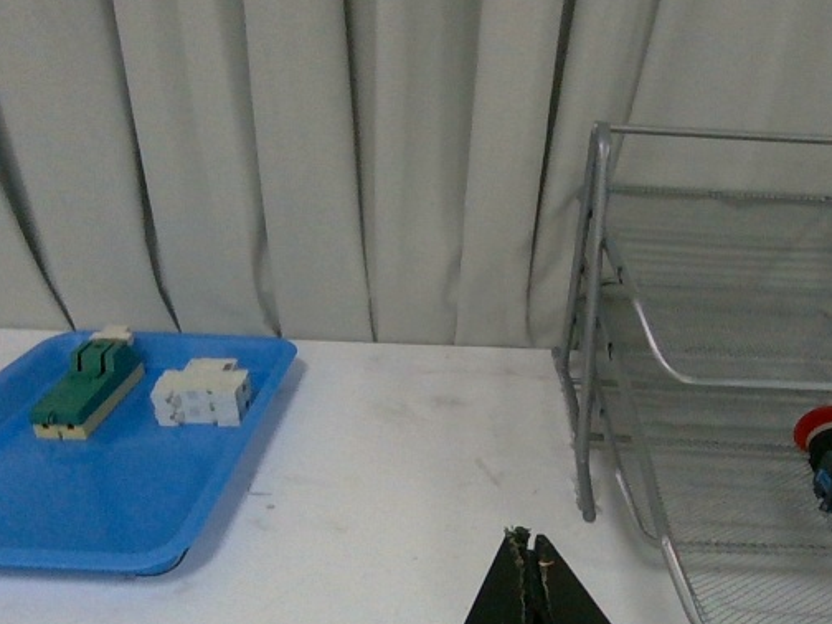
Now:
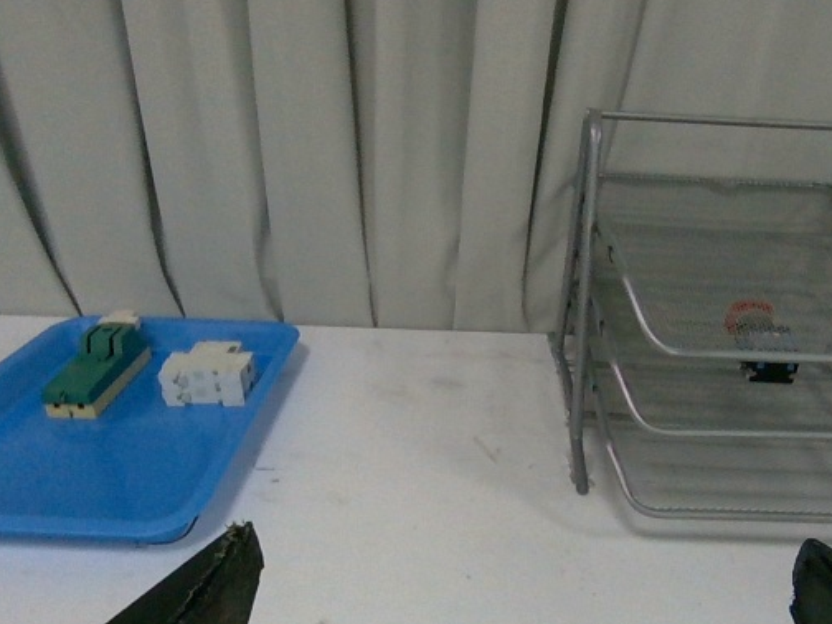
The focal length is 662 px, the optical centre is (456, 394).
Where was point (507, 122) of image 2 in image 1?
[512, 135]
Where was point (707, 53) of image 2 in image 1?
[718, 65]
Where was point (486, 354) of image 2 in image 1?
[488, 370]
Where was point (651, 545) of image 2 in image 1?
[661, 578]
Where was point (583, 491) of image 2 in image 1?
[590, 518]
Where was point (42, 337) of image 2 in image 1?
[32, 353]
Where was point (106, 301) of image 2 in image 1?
[99, 313]
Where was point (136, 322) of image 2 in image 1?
[129, 338]
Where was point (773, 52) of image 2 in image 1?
[786, 63]
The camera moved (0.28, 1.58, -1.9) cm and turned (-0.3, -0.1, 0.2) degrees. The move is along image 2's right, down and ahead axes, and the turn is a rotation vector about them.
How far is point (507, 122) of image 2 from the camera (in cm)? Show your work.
Match in image 1: (512, 135)
Lens distortion: small
Corrected for the turn = (512, 135) rotated by (0.3, 0.1, -0.2) degrees = (512, 131)
Shift in y = 131 - 122 = 9 px, too small to triangulate
Depth ~ 60.8 cm
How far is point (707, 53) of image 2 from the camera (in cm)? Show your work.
Match in image 1: (718, 65)
Lens distortion: small
Corrected for the turn = (718, 65) rotated by (0.3, 0.1, -0.2) degrees = (719, 60)
Shift in x = 719 - 707 = 12 px
Pixels from centre = 719 - 456 = 263 px
Depth = (focal length * move right - pixels from centre * move ahead) / shift = (662 * 0.28 - 263 * (-1.9)) / 12 = (185.36 - (-499.7)) / 12 = 685.06 / 12 = 57.1 cm
